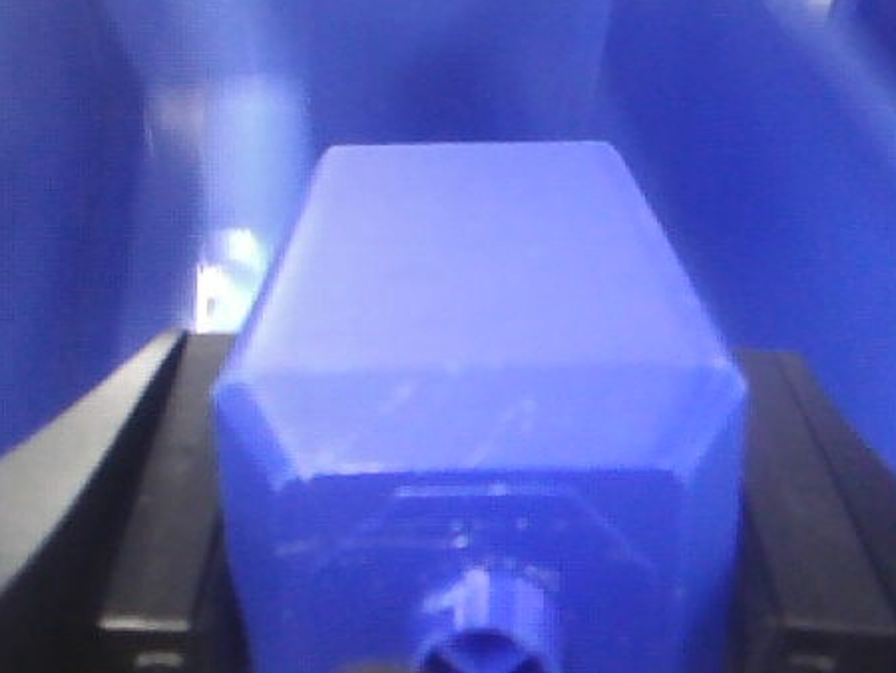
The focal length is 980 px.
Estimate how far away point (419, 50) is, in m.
0.607
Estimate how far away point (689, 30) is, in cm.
50.0
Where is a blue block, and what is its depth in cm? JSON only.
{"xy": [480, 389], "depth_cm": 7.8}
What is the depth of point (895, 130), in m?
0.350
